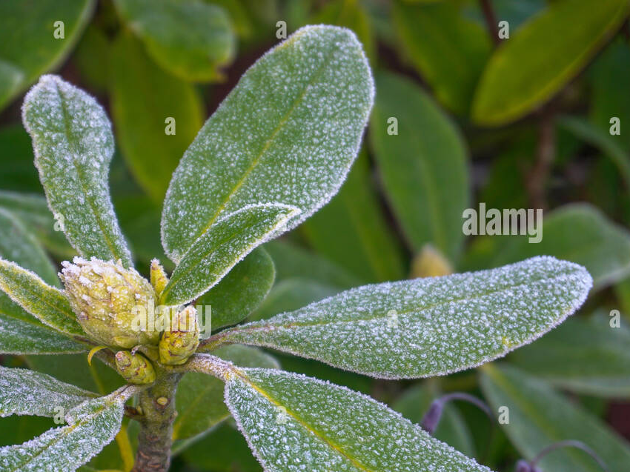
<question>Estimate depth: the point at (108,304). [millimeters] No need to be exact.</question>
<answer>Roughly 267 millimetres</answer>
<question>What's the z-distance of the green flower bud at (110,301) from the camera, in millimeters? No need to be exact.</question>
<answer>Roughly 267 millimetres</answer>
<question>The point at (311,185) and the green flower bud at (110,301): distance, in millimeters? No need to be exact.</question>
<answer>Roughly 69 millimetres</answer>
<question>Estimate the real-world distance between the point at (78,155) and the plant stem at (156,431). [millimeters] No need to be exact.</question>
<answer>Roughly 73 millimetres</answer>
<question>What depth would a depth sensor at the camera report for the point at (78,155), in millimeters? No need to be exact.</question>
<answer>Roughly 298 millimetres</answer>
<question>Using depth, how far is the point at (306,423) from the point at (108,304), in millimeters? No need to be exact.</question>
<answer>Roughly 53 millimetres</answer>
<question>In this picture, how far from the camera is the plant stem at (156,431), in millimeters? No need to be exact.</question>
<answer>Roughly 293 millimetres</answer>
